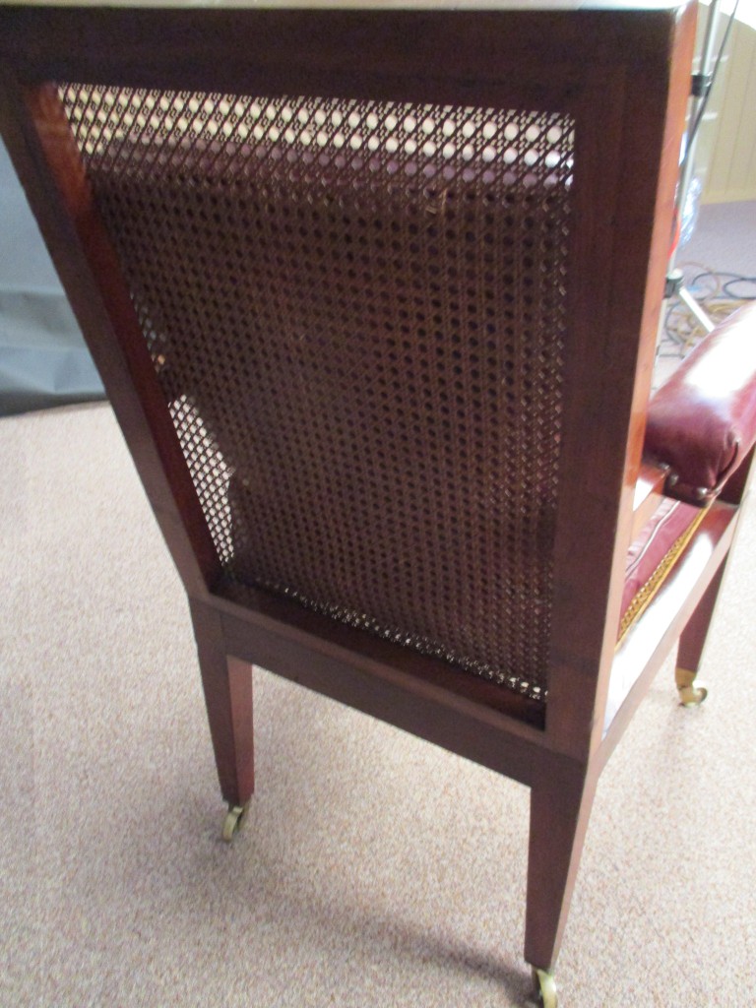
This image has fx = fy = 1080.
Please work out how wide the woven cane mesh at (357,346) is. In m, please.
0.40

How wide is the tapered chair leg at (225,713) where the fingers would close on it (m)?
0.06

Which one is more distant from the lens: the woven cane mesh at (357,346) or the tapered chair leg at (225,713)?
tapered chair leg

